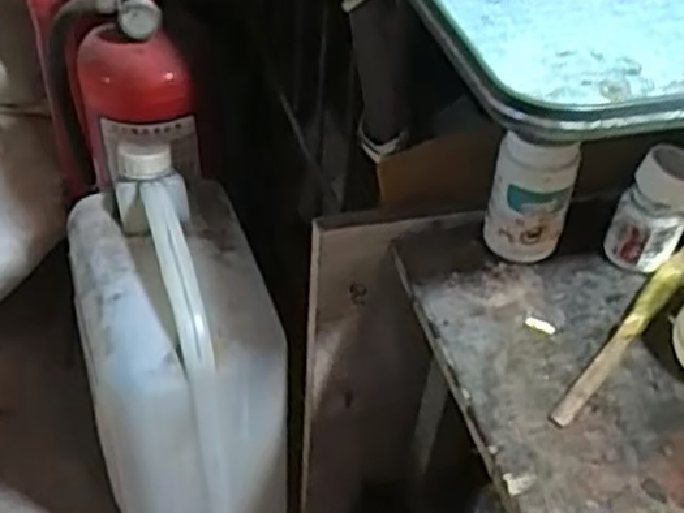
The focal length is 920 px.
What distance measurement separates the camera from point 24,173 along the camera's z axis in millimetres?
1003

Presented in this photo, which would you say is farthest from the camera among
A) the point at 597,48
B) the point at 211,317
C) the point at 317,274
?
the point at 211,317

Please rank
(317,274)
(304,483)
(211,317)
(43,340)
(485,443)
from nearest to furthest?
(485,443) → (317,274) → (211,317) → (304,483) → (43,340)

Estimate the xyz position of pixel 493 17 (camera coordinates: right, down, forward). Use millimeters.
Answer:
(78, -123, 478)

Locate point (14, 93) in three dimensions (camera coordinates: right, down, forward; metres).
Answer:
(-0.369, -0.184, 1.027)

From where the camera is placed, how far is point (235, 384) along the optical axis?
0.708 meters

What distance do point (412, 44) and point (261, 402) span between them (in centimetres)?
32.9

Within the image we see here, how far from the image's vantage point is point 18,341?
101.1 centimetres

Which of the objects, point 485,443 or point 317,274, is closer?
point 485,443

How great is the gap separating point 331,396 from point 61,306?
0.417m

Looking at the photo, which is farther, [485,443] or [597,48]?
[485,443]

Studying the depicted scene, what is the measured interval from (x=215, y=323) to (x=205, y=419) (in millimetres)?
76

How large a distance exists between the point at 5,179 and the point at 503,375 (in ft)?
2.150

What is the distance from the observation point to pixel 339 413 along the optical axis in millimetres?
739

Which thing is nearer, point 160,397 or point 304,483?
point 160,397

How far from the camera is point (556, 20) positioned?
1.569 feet

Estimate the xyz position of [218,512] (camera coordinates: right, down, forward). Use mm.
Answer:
(-106, 220, 788)

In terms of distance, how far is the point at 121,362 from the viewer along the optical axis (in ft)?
2.224

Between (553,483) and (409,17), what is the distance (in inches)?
10.80

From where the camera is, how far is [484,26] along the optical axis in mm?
471

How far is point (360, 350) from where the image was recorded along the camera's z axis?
0.701 meters

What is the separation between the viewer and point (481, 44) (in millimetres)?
457

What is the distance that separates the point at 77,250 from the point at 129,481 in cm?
20.0
